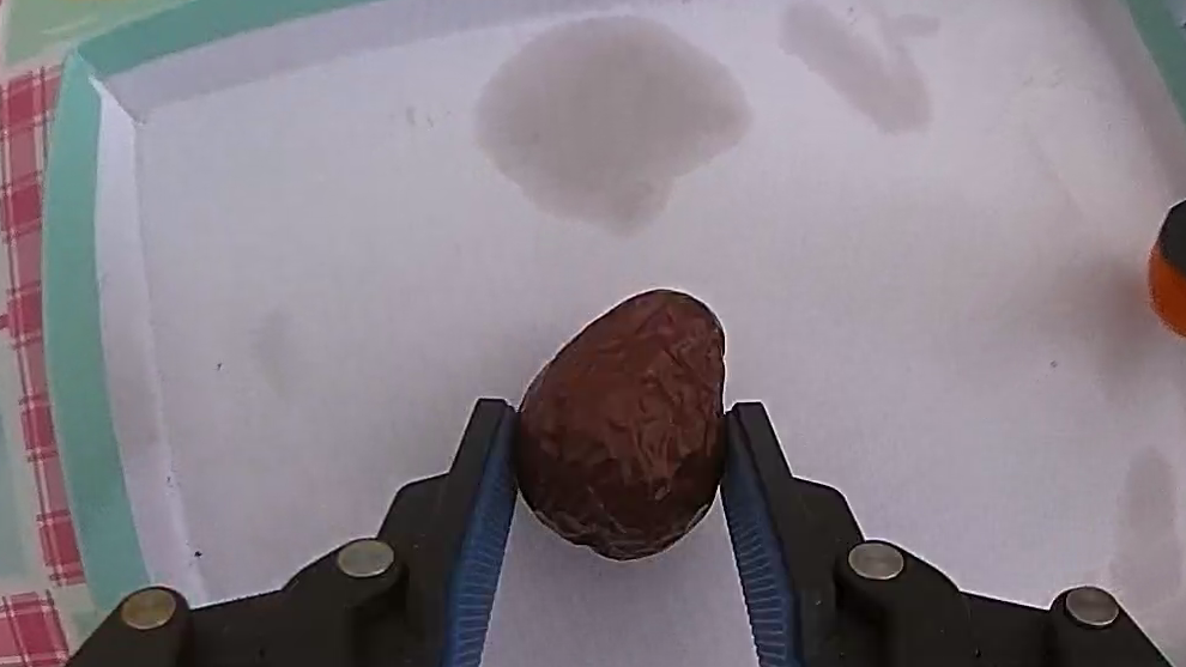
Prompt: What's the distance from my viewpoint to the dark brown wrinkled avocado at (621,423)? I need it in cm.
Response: About 10.6 centimeters.

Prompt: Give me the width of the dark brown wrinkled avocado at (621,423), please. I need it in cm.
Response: My estimate is 3.2 centimeters.

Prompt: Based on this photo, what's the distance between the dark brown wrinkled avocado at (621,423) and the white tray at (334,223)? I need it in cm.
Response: The distance is about 7.5 centimeters.

